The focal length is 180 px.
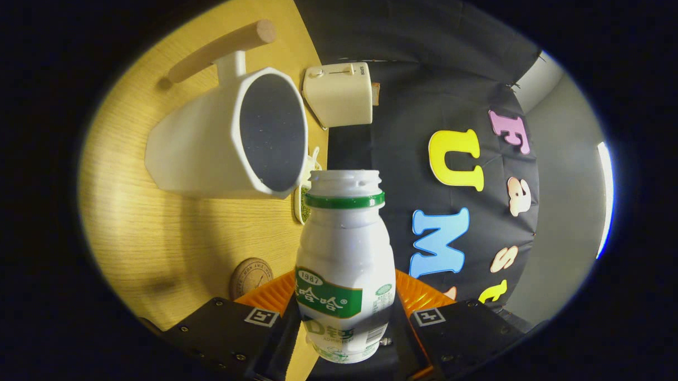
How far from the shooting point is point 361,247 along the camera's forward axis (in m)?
0.077

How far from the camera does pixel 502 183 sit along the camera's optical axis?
0.659 metres

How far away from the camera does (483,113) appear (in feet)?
2.312

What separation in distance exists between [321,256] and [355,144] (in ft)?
2.369

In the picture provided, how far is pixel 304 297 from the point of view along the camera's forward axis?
0.272 feet

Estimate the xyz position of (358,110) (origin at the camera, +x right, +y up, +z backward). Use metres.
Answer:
(0.049, 0.239, -0.432)

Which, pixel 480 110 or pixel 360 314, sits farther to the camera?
pixel 480 110

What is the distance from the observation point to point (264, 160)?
0.111 metres

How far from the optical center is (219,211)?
5.84 inches

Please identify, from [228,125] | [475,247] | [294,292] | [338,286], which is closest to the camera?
[228,125]

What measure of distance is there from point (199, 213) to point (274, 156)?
0.296 feet

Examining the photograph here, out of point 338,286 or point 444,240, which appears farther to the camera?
point 444,240

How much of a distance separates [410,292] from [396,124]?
2.621ft

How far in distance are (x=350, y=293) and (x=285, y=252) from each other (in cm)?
23.5

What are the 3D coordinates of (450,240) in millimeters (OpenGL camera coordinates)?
(487, -248, -663)

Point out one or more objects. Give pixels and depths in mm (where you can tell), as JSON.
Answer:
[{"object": "cream toaster", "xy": [339, 94], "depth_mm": 354}, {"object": "round coaster", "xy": [250, 276], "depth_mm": 162}, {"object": "white cup", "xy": [220, 140], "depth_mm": 49}, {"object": "wooden table", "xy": [154, 223]}]

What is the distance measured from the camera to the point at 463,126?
0.711 m

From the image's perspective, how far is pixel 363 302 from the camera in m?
0.074
